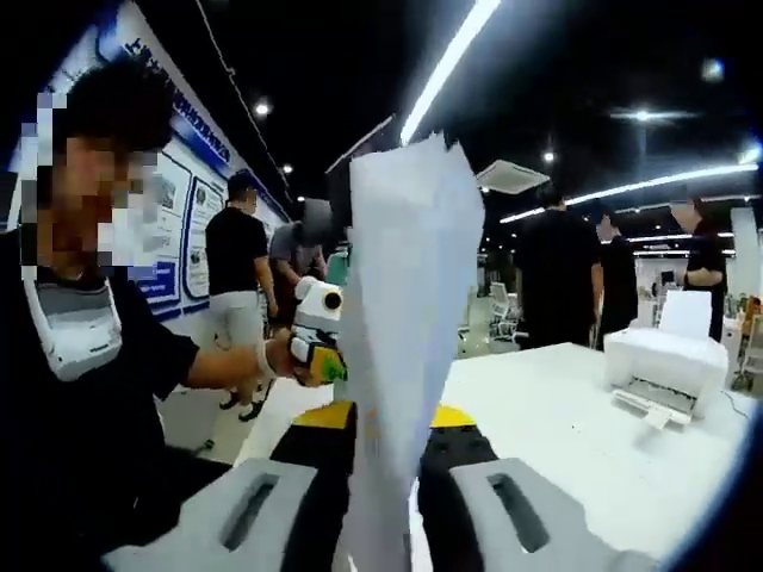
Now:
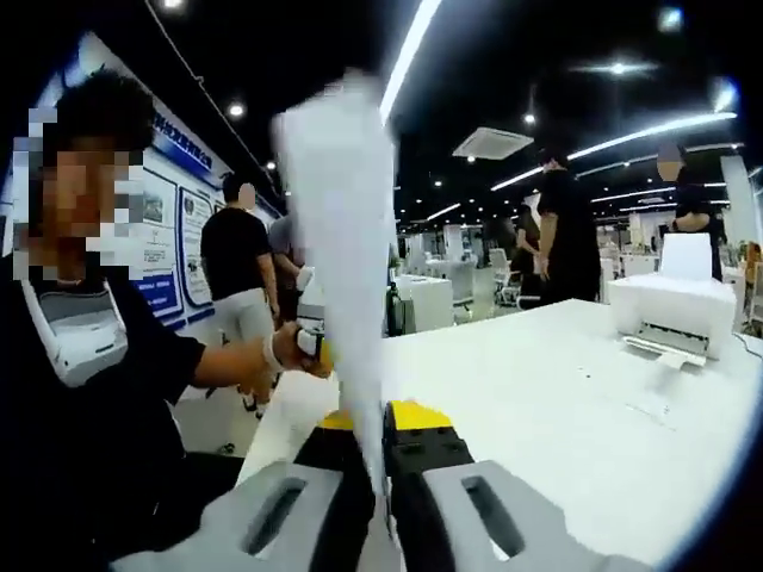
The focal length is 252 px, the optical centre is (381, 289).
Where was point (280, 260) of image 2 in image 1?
[282, 266]
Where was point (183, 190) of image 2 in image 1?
[197, 179]
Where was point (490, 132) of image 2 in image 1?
[508, 167]
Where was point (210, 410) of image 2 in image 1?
[193, 405]
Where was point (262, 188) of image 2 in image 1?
[276, 191]
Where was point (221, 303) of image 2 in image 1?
[215, 298]
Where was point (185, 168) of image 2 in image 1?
[202, 158]
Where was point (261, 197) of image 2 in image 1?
[274, 199]
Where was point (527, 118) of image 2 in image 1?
[546, 156]
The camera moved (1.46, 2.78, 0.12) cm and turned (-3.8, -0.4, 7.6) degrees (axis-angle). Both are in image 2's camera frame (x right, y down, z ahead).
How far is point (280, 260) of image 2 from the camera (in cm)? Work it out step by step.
Match in image 1: (282, 266)
Lens distortion: small
Corrected for the turn = (282, 266) rotated by (3.8, 0.4, -7.6) degrees = (280, 262)
Disparity in y = 262 − 260 = 2 px, too small to triangulate
Depth by eye ≈ 187.6 cm
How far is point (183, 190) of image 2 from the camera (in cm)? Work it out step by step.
Match in image 1: (197, 179)
Lens distortion: too large to triangulate
Depth by eye ≈ 157.8 cm
